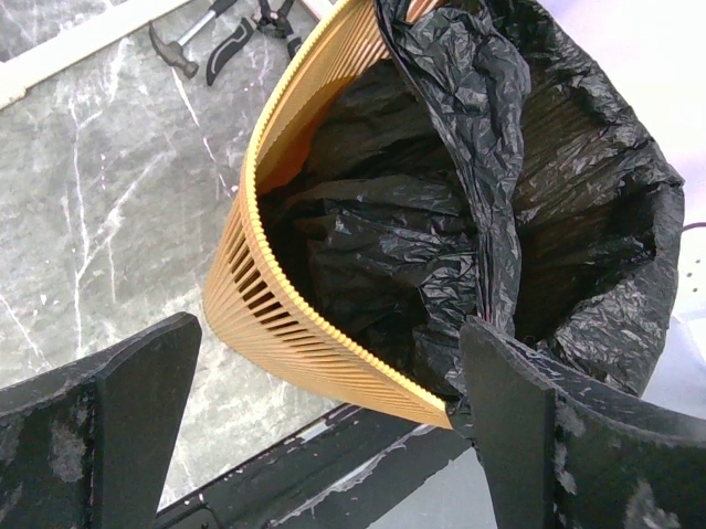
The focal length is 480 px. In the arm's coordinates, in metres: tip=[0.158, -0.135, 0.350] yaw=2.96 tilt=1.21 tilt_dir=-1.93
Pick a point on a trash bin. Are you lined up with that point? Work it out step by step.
Trash bin: at (580, 230)
Where the gripper would land if it went straight down: (185, 377)
Offset right in the picture ≈ 0.221 m
Offset up in the picture ≈ 0.093 m
Picture right, in the arm's axes = (cos(yaw), sin(yaw)) = (cos(2.96), sin(2.96)) = (-0.984, 0.181)
Picture up, in the arm's axes = (-sin(yaw), cos(yaw)) = (-0.181, -0.984)
Move = offset right × picture right + offset up × picture up = 0.221 × (-0.984, 0.181) + 0.093 × (-0.181, -0.984) = (-0.234, -0.052) m
Target = tip + move = (0.158, -0.135) + (-0.234, -0.052) = (-0.076, -0.187) m
Length of the move = √((-0.234)² + (-0.052)²) = 0.240 m
Lined up (within 0.02 m)? 0.240 ≥ 0.02, so no
